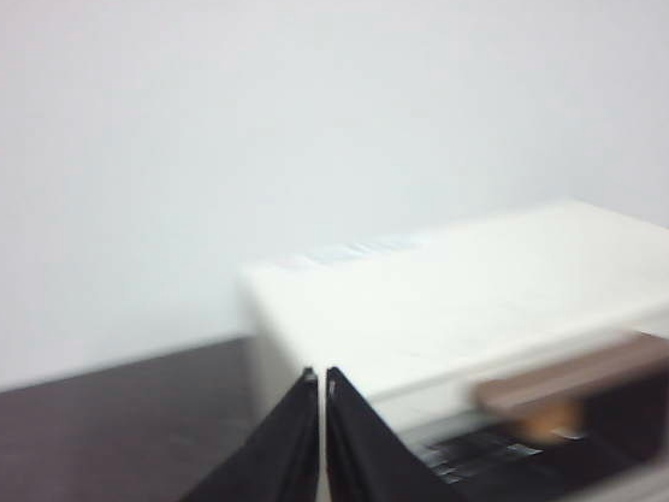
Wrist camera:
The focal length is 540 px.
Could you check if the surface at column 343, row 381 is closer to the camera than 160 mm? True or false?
true
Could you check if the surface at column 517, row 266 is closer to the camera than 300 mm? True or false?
false
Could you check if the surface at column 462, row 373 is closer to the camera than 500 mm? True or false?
true
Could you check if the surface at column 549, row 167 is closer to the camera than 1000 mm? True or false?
true
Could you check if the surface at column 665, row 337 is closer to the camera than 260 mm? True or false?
false
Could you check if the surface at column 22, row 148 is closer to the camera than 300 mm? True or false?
false
